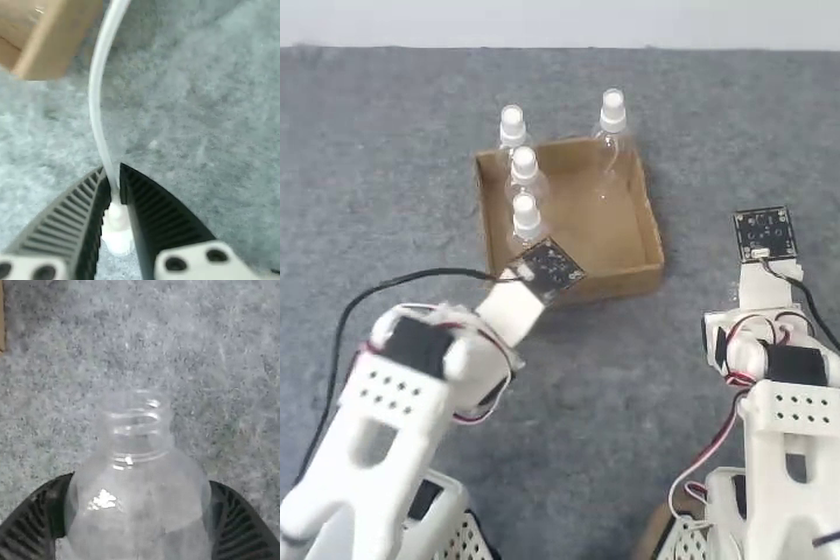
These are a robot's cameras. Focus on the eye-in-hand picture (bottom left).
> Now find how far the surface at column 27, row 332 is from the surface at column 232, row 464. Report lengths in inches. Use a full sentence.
As the crow flies, the surface at column 232, row 464 to the surface at column 27, row 332 is 4.6 inches.
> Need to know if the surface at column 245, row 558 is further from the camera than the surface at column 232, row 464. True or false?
false
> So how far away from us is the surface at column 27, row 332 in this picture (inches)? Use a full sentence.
The distance between the lens and the surface at column 27, row 332 is 7.6 inches.
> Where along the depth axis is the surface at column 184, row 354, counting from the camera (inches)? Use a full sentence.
The distance from the camera to the surface at column 184, row 354 comes out to 7.8 inches.
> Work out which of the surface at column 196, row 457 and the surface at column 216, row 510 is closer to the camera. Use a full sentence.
Between the surface at column 196, row 457 and the surface at column 216, row 510, the lens is nearest to the surface at column 216, row 510.
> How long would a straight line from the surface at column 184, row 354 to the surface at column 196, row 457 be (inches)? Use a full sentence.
The Euclidean distance from the surface at column 184, row 354 to the surface at column 196, row 457 measures 2.0 inches.
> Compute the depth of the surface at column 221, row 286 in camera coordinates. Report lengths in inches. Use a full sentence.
The distance from the camera to the surface at column 221, row 286 comes out to 8.0 inches.
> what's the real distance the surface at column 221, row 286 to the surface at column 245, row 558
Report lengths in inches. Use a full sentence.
In the real scene, the surface at column 221, row 286 and the surface at column 245, row 558 are separated by 5.9 inches, point to point.
